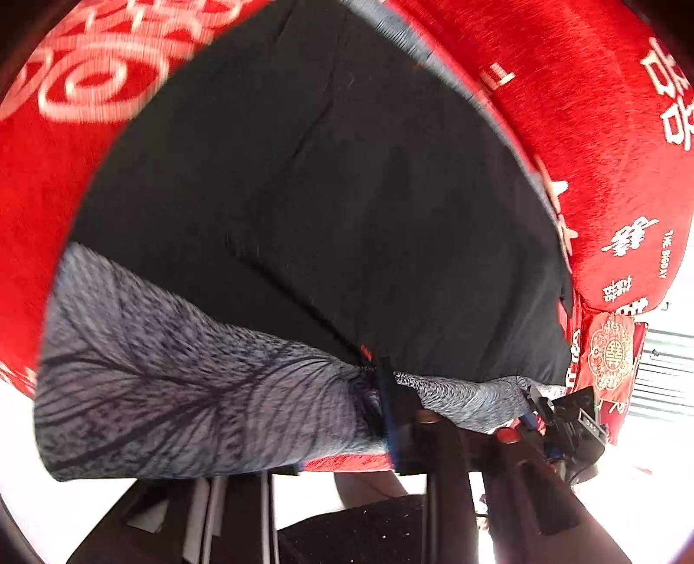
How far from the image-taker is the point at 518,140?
32.3cm

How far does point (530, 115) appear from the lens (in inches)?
10.48

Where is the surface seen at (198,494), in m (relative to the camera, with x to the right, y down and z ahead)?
(-0.039, 0.052, 0.047)

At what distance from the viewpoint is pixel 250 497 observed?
0.053 meters

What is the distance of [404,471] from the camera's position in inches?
2.39

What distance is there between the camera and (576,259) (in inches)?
21.78

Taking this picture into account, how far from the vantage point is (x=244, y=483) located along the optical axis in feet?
0.187

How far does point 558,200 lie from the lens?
0.401 metres

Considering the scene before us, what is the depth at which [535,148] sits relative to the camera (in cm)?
31.9

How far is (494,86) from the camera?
9.86 inches
